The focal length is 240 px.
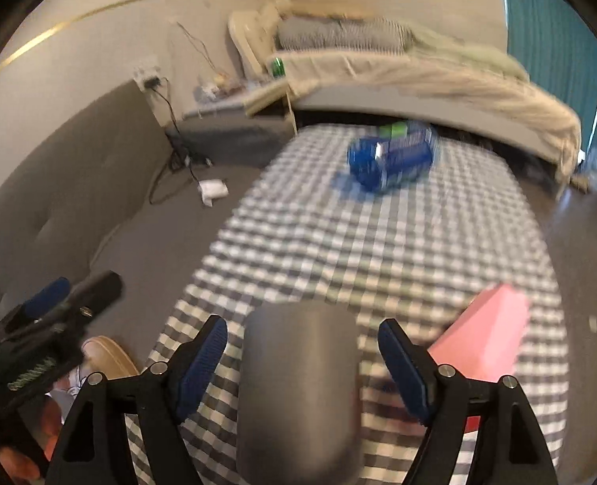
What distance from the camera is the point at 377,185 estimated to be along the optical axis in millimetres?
255

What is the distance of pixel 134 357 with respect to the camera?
0.38 m

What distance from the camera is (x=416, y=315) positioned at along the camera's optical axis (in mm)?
171

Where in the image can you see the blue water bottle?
(391, 160)

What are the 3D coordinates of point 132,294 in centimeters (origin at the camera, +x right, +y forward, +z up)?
(-40.9, 48.7, -12.2)

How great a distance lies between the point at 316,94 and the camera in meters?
1.19

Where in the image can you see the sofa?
(67,180)

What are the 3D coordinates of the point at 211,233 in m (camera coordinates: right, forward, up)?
(-0.216, 0.576, 0.023)

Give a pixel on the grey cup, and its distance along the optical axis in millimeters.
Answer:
(300, 393), 89 millimeters

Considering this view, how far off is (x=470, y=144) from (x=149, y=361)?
175.3cm

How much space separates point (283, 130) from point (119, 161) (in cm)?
57.8

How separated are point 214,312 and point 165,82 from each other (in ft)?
3.65

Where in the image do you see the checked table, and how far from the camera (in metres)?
(383, 243), 0.223 metres

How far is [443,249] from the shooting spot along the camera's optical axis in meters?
0.21

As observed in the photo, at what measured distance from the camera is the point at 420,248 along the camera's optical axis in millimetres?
213

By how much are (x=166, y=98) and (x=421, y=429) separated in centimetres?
128.5

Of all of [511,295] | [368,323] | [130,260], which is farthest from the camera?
[130,260]

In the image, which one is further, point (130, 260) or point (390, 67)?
point (390, 67)

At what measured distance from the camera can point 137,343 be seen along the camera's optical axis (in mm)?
402

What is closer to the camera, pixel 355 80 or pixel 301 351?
pixel 301 351

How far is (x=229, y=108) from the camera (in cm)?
88.3
